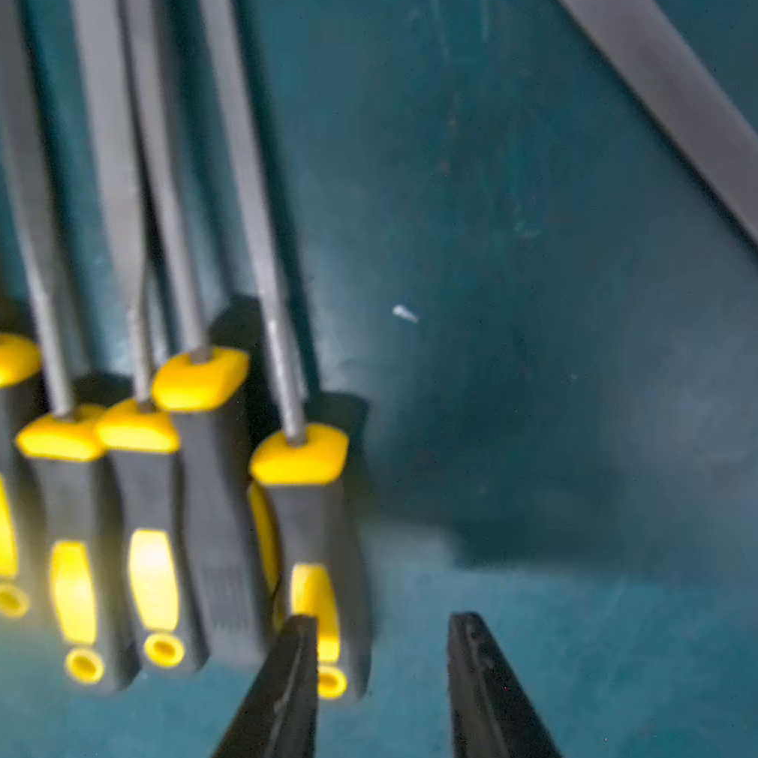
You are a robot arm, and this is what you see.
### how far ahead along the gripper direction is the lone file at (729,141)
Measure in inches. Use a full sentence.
Along the gripper's pointing direction, the lone file at (729,141) lies ahead of the fingertips by 0.8 in.

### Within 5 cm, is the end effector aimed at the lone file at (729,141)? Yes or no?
no

